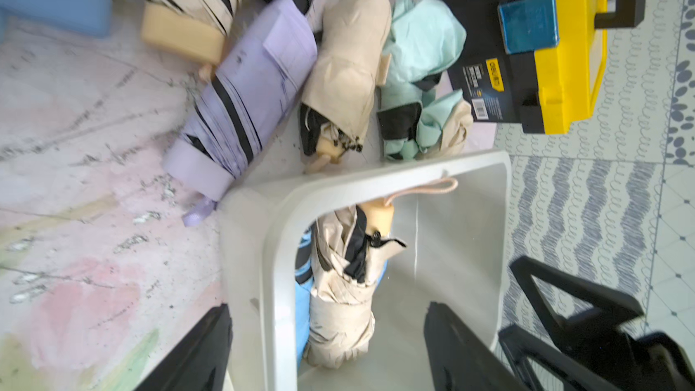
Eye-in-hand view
The longest visible dimension of the fabric at (247, 97) is one hundred fifty-six millimetres.
The fabric at (247, 97) has a width of sixty millimetres.
The depth of the fabric at (247, 97) is two hundred twelve millimetres.
